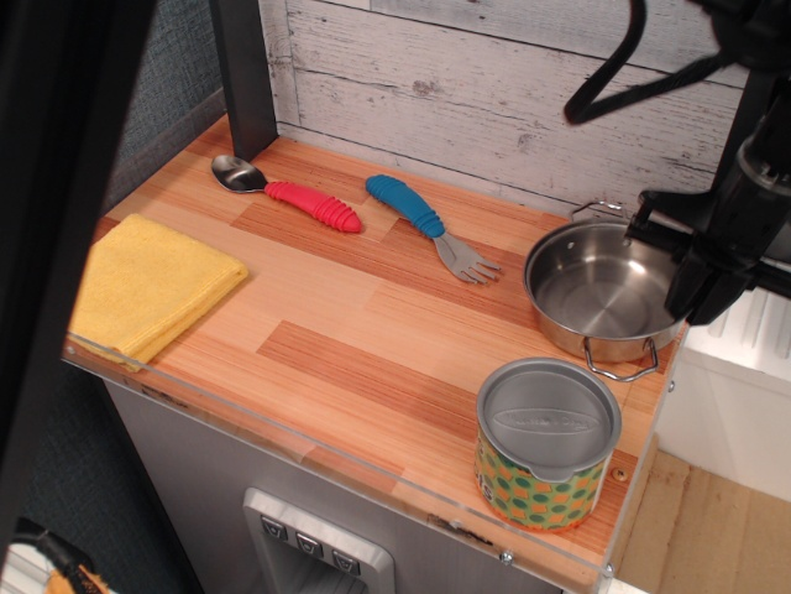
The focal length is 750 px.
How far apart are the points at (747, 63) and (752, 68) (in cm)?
0.3
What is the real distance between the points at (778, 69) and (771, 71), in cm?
0.2
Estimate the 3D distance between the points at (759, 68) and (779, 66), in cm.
0.6
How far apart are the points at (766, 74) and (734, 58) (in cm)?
1.3
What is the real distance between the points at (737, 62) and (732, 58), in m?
0.002
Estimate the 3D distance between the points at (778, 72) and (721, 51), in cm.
2.2
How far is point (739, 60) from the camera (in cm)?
26.2
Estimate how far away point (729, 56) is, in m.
0.265
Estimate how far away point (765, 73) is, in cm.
25.6
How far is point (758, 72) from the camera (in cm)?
26.0
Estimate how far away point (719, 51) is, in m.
0.267
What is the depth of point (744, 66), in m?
0.261
